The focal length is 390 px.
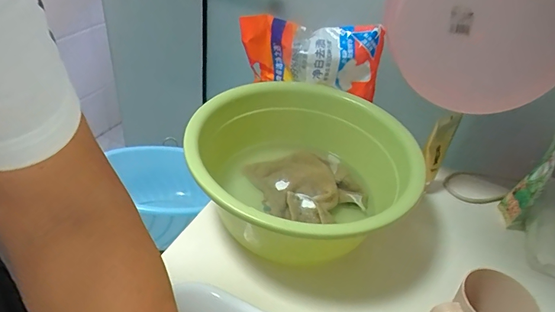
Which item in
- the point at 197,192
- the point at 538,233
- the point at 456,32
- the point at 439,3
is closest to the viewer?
the point at 439,3

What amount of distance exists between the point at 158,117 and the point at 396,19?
70.2cm

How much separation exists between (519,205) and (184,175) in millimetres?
770

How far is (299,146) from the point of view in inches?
28.48

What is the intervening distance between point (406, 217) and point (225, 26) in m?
0.53

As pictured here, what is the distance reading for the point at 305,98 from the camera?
68.3cm

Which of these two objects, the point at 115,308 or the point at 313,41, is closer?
the point at 115,308

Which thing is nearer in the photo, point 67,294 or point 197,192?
point 67,294

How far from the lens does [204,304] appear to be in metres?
0.45

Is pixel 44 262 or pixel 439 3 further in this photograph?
pixel 439 3

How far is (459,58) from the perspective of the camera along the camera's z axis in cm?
59.8

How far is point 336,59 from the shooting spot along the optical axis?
0.67 m

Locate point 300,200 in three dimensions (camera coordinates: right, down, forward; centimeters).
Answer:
(3.6, 6.9, 60.6)

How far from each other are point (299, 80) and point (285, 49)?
5.9 cm

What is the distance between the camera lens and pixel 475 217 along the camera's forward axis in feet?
2.25

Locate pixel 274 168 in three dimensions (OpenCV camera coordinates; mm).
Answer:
(-5, 22, 687)

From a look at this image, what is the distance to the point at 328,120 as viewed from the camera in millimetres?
694

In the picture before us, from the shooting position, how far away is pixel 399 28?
0.63 m

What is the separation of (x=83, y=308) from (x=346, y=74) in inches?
22.39

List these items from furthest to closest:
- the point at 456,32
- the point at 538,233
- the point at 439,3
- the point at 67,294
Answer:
the point at 538,233 → the point at 456,32 → the point at 439,3 → the point at 67,294

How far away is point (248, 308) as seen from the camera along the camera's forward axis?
17.46 inches

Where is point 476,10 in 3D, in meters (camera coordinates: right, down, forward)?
(0.257, -0.189, 0.500)

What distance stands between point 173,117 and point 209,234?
1.828 ft
